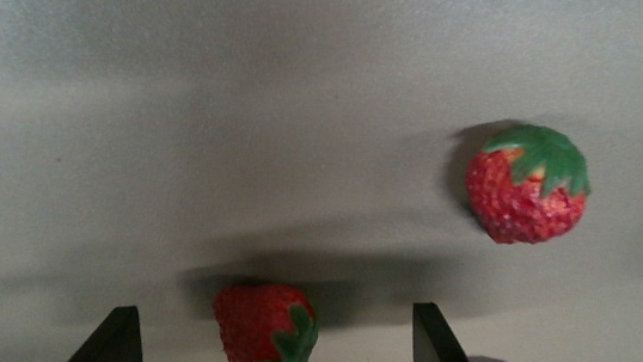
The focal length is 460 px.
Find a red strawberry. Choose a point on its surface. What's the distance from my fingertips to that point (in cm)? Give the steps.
Where the fingertips would meet: at (277, 312), depth ≈ 16.4 cm
Red strawberry: at (269, 324), depth ≈ 14.7 cm
Ahead = object depth - fingertip depth = 14.7 - 16.4 = -1.7 cm
Right of the fingertips ≈ -0.1 cm
Down from the fingertips ≈ -0.2 cm
Straight-line distance = √(ahead² + right² + down²) = √((-1.7)² + (-0.1)² + (-0.2)²) = 1.7 cm
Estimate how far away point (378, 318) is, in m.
0.17
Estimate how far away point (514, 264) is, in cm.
15.8
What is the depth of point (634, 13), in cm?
12.8
